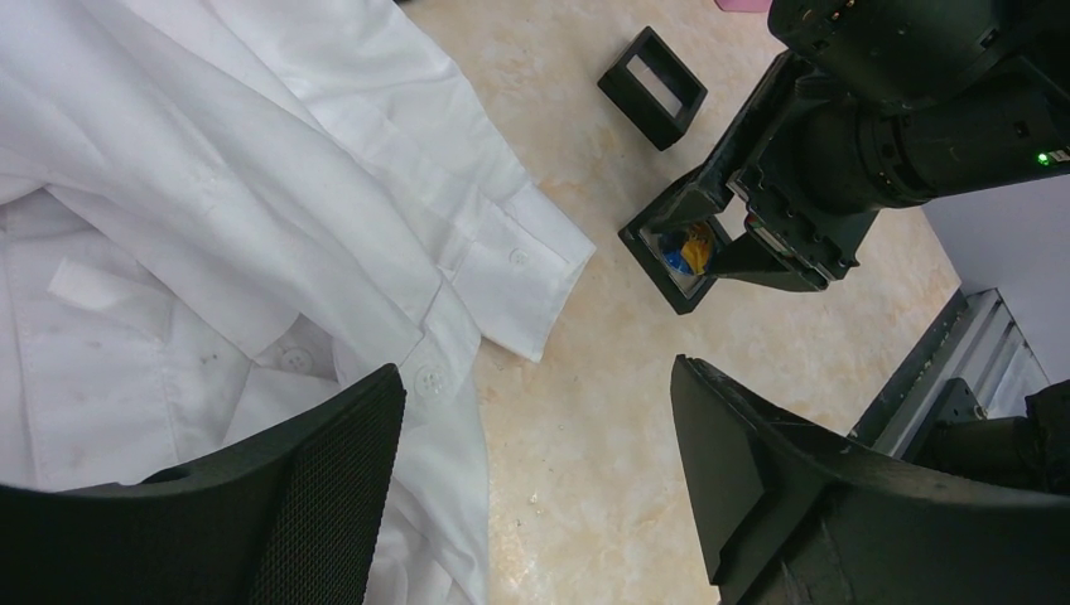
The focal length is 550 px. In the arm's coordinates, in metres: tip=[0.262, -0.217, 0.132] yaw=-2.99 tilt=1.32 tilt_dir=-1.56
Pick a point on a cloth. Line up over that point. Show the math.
Cloth: pixel (288, 227)
Spot straight below the gripper: (448, 419)
Offset right in the picture ≈ -0.070 m
Offset up in the picture ≈ 0.040 m
Picture right, in the arm's axes = (cos(yaw), sin(yaw)) = (cos(-2.99), sin(-2.99)) = (-0.989, -0.151)
Picture up, in the arm's axes = (-sin(yaw), cos(yaw)) = (0.151, -0.989)
Move = offset right × picture right + offset up × picture up = -0.070 × (-0.989, -0.151) + 0.040 × (0.151, -0.989) = (0.075, -0.029) m
Target = tip + move = (0.262, -0.217) + (0.075, -0.029) = (0.337, -0.246) m
Length of the move = √(0.075² + (-0.029)²) = 0.080 m
Lined up to begin with (within 0.02 m)? 0.080 ≥ 0.02, so no
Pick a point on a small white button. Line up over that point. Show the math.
Small white button: pixel (295, 356)
Spot straight below the gripper: (448, 419)
Offset right in the picture ≈ -0.056 m
Offset up in the picture ≈ 0.021 m
Picture right, in the arm's axes = (cos(yaw), sin(yaw)) = (cos(-2.99), sin(-2.99)) = (-0.989, -0.151)
Picture up, in the arm's axes = (-sin(yaw), cos(yaw)) = (0.151, -0.989)
Move = offset right × picture right + offset up × picture up = -0.056 × (-0.989, -0.151) + 0.021 × (0.151, -0.989) = (0.059, -0.012) m
Target = tip + move = (0.262, -0.217) + (0.059, -0.012) = (0.321, -0.229) m
Length of the move = √(0.059² + (-0.012)²) = 0.060 m
Lined up to begin with (within 0.02 m)? 0.060 ≥ 0.02, so no
